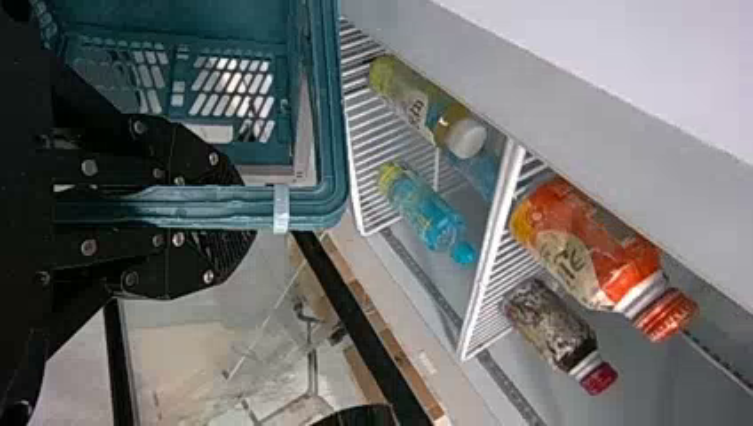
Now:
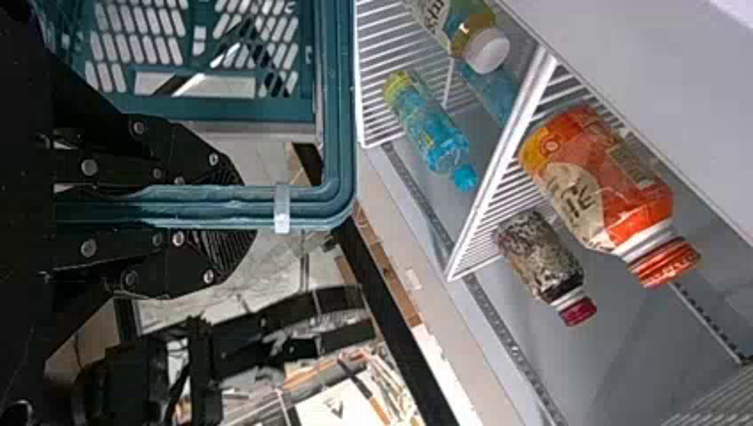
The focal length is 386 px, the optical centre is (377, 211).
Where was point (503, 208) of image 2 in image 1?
[504, 279]
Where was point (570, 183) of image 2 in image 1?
[560, 248]
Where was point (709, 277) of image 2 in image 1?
[726, 330]
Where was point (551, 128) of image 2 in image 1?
[533, 200]
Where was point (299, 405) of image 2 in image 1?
out of view
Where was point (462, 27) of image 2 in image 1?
[442, 121]
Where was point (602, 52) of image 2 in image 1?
[556, 138]
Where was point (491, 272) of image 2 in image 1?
[504, 347]
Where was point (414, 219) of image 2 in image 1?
[420, 299]
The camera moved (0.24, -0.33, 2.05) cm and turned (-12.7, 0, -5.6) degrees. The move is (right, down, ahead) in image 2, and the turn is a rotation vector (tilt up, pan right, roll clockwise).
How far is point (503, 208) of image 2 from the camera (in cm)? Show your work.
Match in image 1: (504, 279)
Lens distortion: small
Corrected for the turn = (504, 279) rotated by (12.7, 0, 5.6) degrees = (499, 205)
Shift in x = 499 − 503 = -4 px, too small to triangulate
Depth by eye ≈ 43.0 cm
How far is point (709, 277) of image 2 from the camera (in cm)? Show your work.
Match in image 1: (726, 330)
Lens distortion: small
Corrected for the turn = (726, 330) rotated by (12.7, 0, 5.6) degrees = (700, 272)
Shift in x = 700 − 709 = -9 px, too small to triangulate
Depth by eye ≈ 58.4 cm
